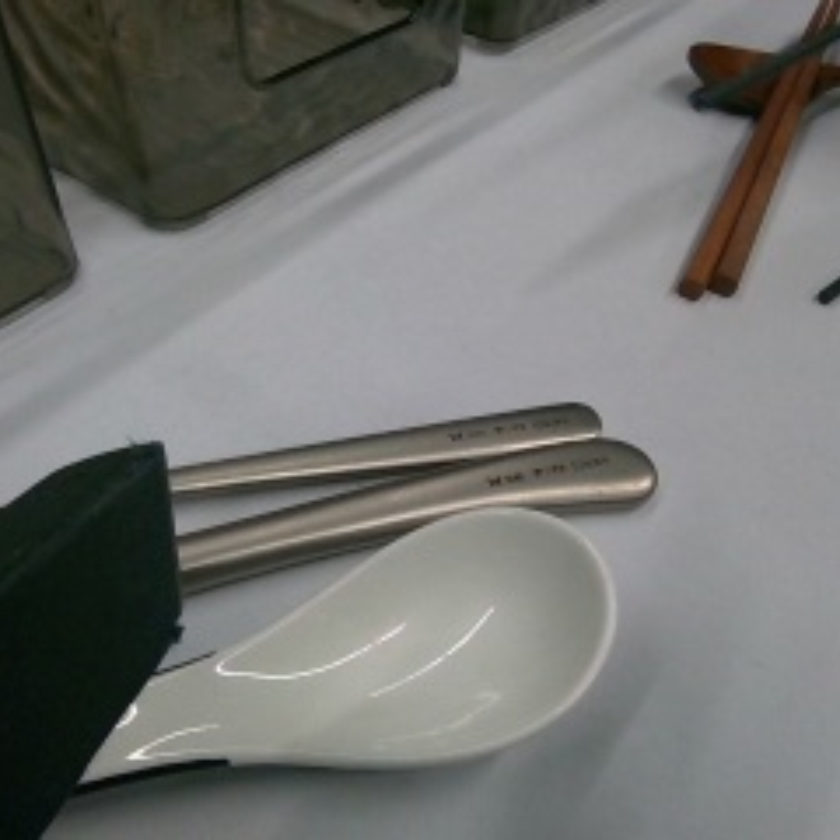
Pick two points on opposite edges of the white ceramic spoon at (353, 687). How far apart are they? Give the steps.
Actual size ≈ 3.2 cm
Edge pixels: (307, 603), (396, 765)
Size in the image = √((396 - 307)² + (765 - 603)²) = 185 px
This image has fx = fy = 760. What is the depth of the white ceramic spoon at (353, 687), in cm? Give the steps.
Distance = focal length × actual size / size in the image = 760 × 3.2 / 185 = 13.1 cm
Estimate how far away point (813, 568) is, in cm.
16.7
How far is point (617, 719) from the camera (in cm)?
14.0
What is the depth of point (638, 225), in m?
0.249
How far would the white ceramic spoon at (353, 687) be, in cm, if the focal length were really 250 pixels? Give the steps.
Distance = focal length × actual size / size in the image = 250 × 3.2 / 185 = 4.3 cm
